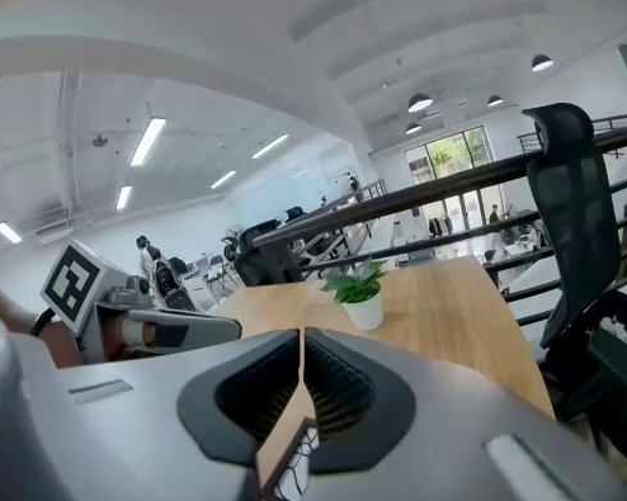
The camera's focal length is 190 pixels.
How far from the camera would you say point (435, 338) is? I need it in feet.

1.2

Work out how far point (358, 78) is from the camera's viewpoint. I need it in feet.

11.1

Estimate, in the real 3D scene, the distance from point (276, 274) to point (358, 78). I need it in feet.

15.7

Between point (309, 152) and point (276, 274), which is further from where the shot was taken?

point (309, 152)

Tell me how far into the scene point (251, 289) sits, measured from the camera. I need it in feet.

3.5

